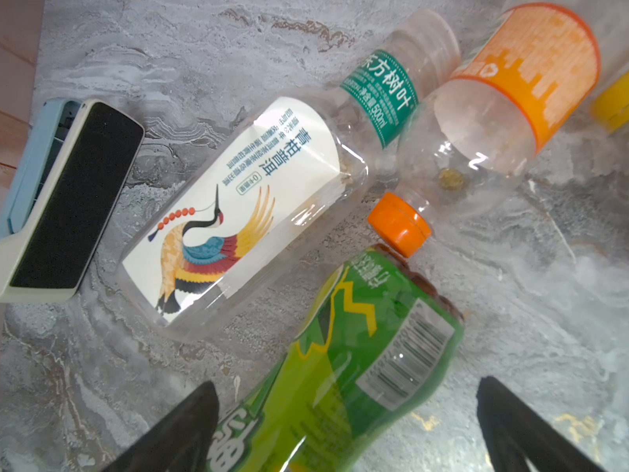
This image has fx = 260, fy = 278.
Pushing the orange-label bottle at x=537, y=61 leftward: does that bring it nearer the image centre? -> yes
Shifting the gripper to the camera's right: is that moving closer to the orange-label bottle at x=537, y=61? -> yes
